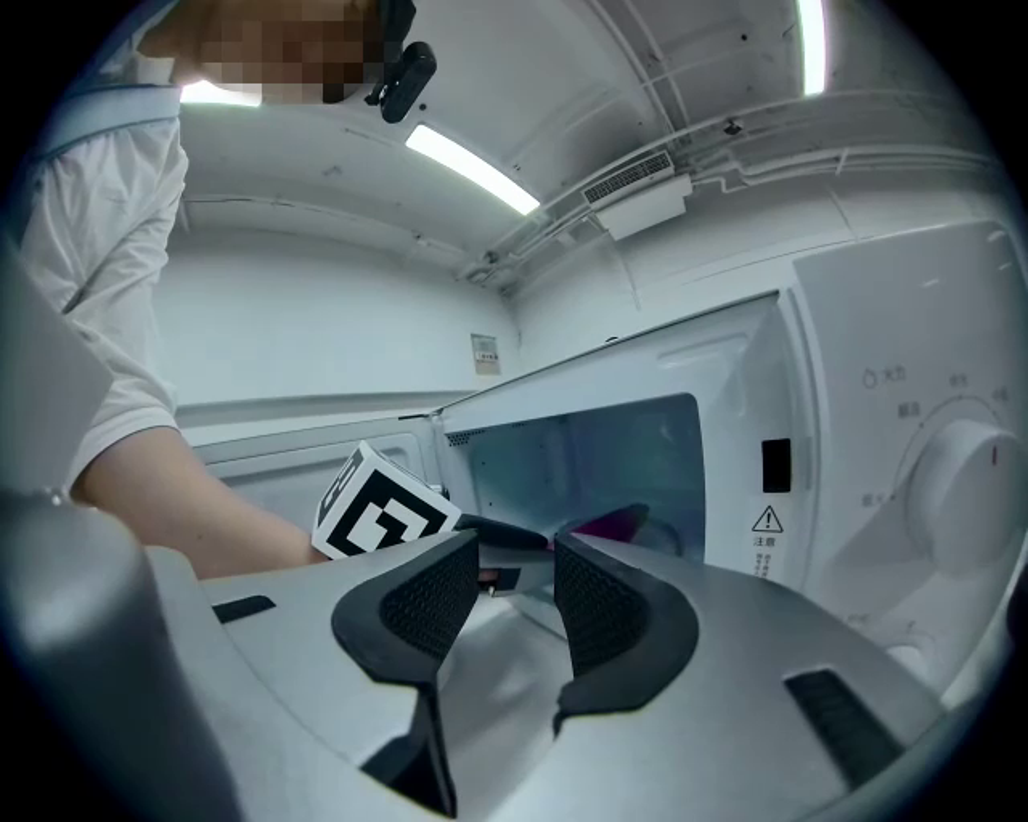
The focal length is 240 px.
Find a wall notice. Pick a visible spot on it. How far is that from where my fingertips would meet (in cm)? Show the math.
Where the fingertips would meet: at (501, 525), depth ≈ 10.7 cm
Wall notice: at (484, 347), depth ≈ 309.6 cm
Forward = object depth - fingertip depth = 309.6 - 10.7 = 298.9 cm
Right of the fingertips ≈ -40.9 cm
Down from the fingertips ≈ -89.9 cm
Straight-line distance = sqrt(forward^2 + right^2 + down^2) = sqrt(298.9^2 + (-40.9)^2 + (-89.9)^2) = 314.8 cm
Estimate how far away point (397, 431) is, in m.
0.281
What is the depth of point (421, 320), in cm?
249.2
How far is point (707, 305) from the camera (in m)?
2.015
